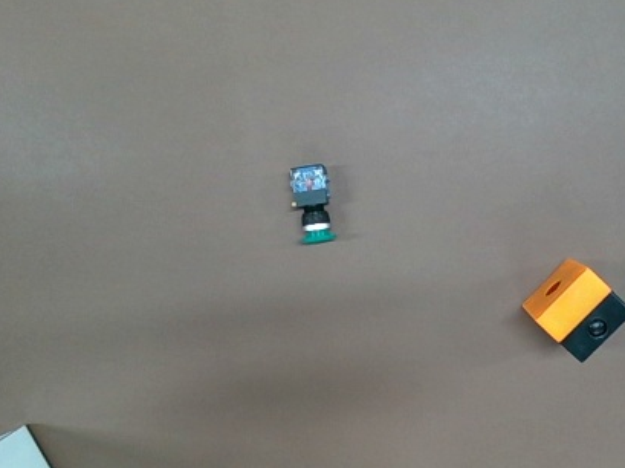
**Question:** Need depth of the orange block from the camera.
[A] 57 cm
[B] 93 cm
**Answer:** [A]

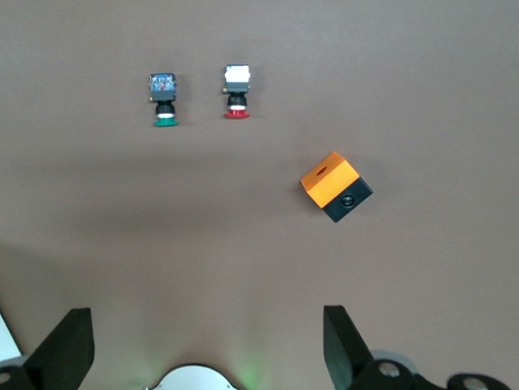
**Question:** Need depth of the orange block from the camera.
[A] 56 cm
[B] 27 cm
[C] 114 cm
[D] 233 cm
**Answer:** [A]

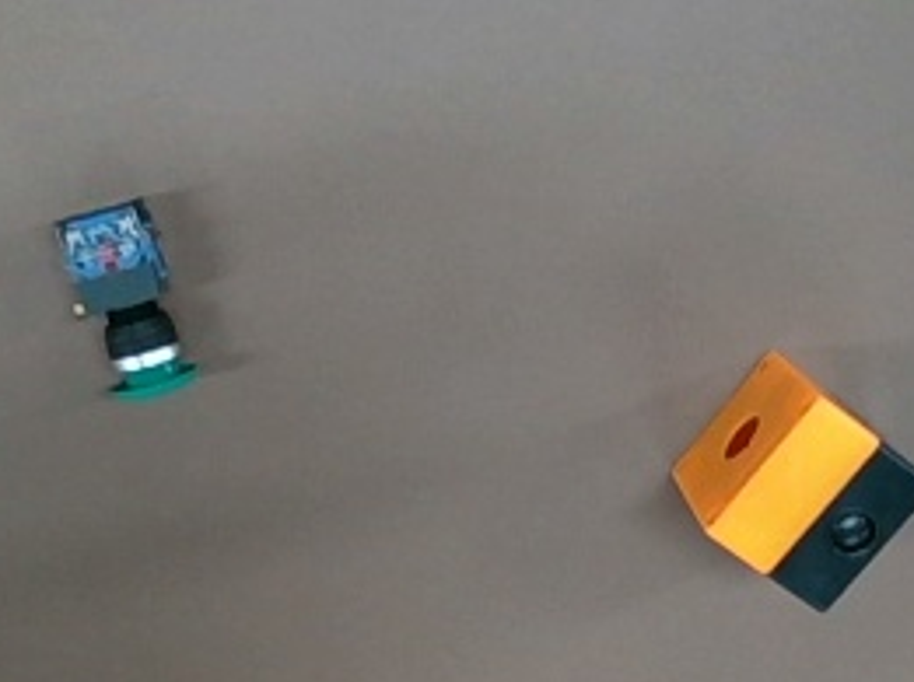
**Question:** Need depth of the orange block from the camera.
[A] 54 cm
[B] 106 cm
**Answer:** [A]

